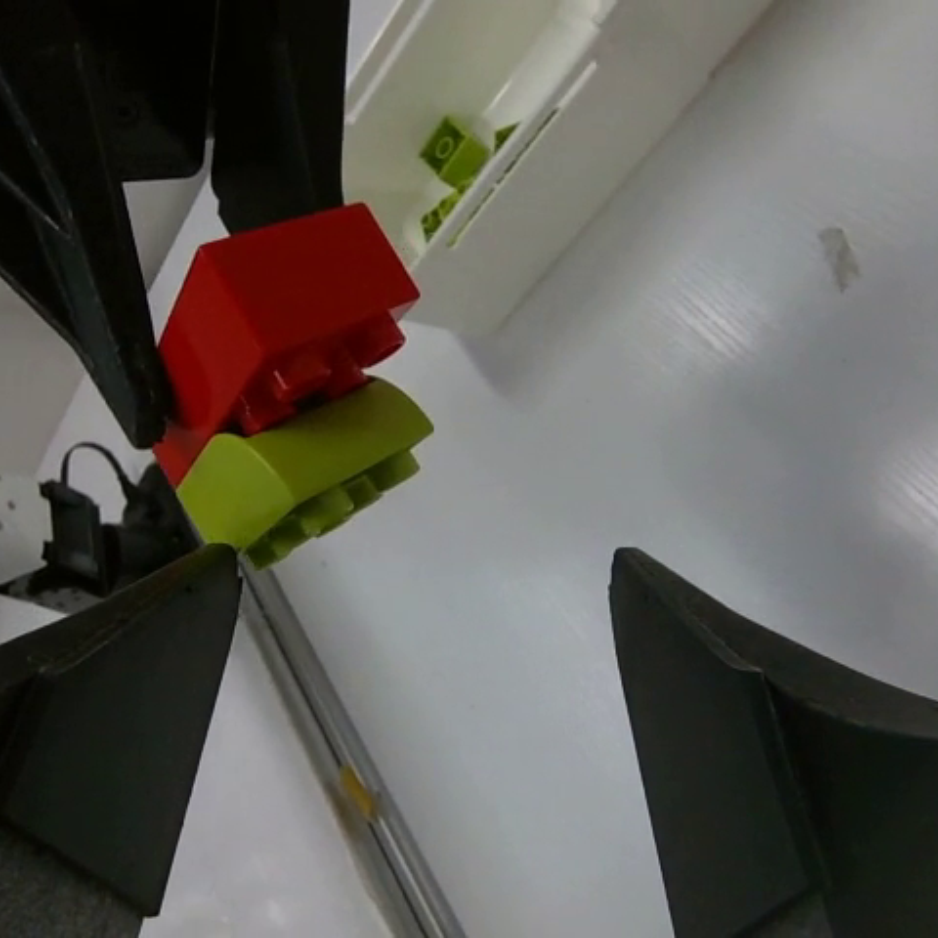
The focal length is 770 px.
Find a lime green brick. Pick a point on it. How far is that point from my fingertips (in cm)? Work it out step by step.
Where the fingertips would meet: at (420, 562), depth ≈ 14.9 cm
Lime green brick: at (262, 493), depth ≈ 12.5 cm
Ahead = object depth − fingertip depth = 12.5 − 14.9 = -2.4 cm
Right of the fingertips ≈ -2.5 cm
Down from the fingertips ≈ -1.4 cm
Distance = √(ahead² + right² + down²) = √((-2.4)² + (-2.5)² + (-1.4)²) = 3.7 cm
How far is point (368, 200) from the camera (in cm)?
50.5
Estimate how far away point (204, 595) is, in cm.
13.0
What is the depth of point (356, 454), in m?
0.127
